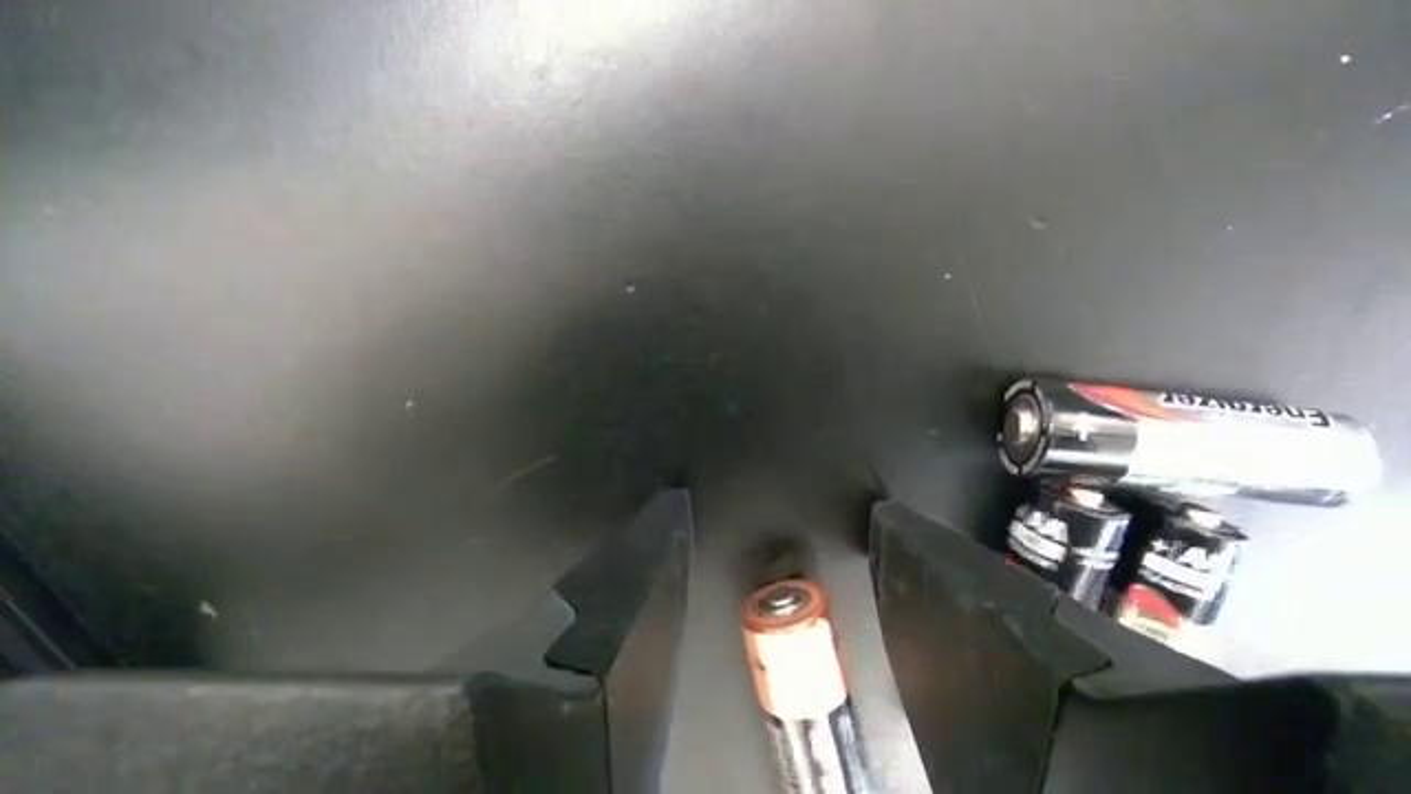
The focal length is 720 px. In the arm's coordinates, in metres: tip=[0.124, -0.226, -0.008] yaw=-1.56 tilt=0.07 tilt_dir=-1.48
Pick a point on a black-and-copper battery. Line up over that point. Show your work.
Black-and-copper battery: at (790, 649)
Going straight down, the gripper lands at: (777, 529)
Offset right in the picture ≈ 0.000 m
Offset up in the picture ≈ -0.012 m
Picture right, in the arm's axes = (cos(yaw), sin(yaw)) = (cos(-1.56), sin(-1.56)) = (0.011, -1.000)
Picture up, in the arm's axes = (-sin(yaw), cos(yaw)) = (1.000, 0.011)
Move = offset right × picture right + offset up × picture up = 0.000 × (0.011, -1.000) + (-0.012) × (1.000, 0.011) = (-0.012, 0.000) m
New position = tip + move = (0.124, -0.226) + (-0.012, 0.000) = (0.112, -0.226) m
Distance to move = √((-0.012)² + 0.000²) = 0.012 m
Lined up to begin with (within 0.02 m)? 0.012 < 0.02, so yes
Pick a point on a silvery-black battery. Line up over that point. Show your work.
Silvery-black battery: at (1182, 442)
Going straight down, the gripper lands at: (777, 529)
Offset right in the picture ≈ 0.052 m
Offset up in the picture ≈ 0.017 m
Picture right, in the arm's axes = (cos(yaw), sin(yaw)) = (cos(-1.56), sin(-1.56)) = (0.011, -1.000)
Picture up, in the arm's axes = (-sin(yaw), cos(yaw)) = (1.000, 0.011)
Move = offset right × picture right + offset up × picture up = 0.052 × (0.011, -1.000) + 0.017 × (1.000, 0.011) = (0.018, -0.052) m
New position = tip + move = (0.124, -0.226) + (0.018, -0.052) = (0.142, -0.278) m
Distance to move = √(0.018² + (-0.052)²) = 0.055 m
Lined up to begin with (within 0.02 m)? 0.055 ≥ 0.02, so no
